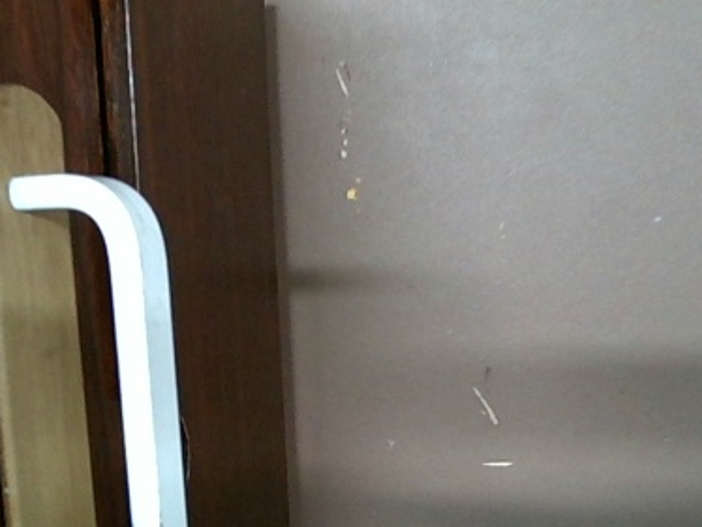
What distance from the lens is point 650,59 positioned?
0.868ft

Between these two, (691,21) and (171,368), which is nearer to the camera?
(171,368)

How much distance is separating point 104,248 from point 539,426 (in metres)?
0.184

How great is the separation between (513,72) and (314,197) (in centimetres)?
9.1

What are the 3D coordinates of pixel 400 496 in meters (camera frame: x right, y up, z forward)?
(0.021, -0.098, 0.304)

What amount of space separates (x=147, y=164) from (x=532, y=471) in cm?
19.0

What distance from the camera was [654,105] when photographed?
0.871 feet

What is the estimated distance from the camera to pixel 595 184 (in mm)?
273

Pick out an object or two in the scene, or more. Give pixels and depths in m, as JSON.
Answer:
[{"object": "handle", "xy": [143, 387], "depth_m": 0.148}, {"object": "pale wood strip", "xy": [40, 387], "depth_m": 0.158}]

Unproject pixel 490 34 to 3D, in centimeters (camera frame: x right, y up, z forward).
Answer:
(5.2, 8.6, 27.8)

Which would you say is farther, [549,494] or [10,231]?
[549,494]

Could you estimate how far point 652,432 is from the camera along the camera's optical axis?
275 millimetres

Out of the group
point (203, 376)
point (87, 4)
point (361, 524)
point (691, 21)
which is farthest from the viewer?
point (361, 524)

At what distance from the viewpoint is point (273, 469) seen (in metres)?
0.299

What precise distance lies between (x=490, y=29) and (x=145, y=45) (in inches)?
5.34

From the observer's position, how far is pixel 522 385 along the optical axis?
28.7 centimetres

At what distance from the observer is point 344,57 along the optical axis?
294 millimetres

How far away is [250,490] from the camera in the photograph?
0.273 metres
